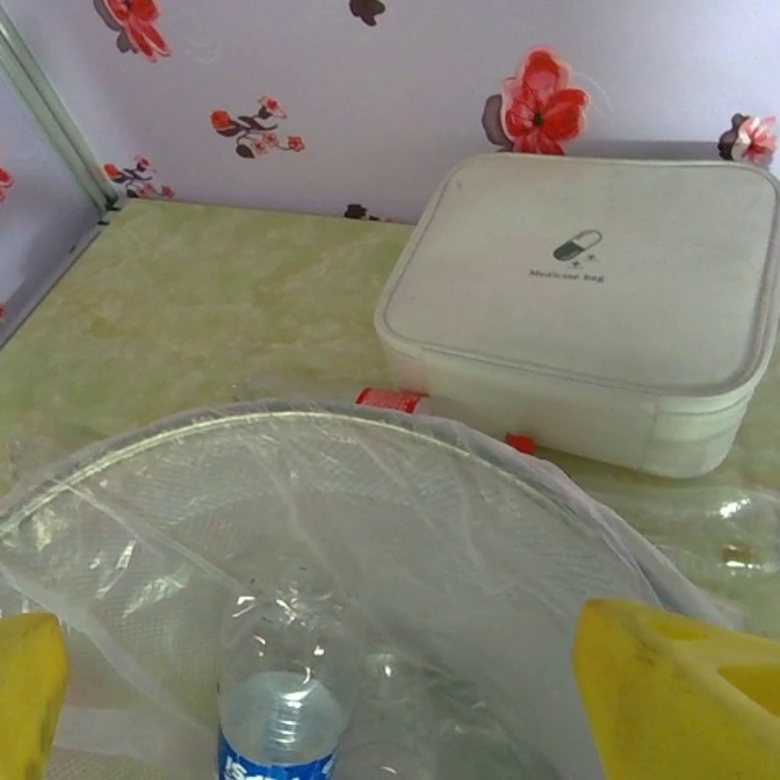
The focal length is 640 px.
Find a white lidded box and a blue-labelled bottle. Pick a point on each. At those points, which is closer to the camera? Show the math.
White lidded box: at (589, 296), depth: about 43.9 cm
Blue-labelled bottle: at (283, 723), depth: about 27.6 cm
Comparison: 27.6 < 43.9
Answer: blue-labelled bottle
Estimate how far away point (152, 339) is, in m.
0.68
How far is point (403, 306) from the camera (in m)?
0.48
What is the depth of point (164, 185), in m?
0.85
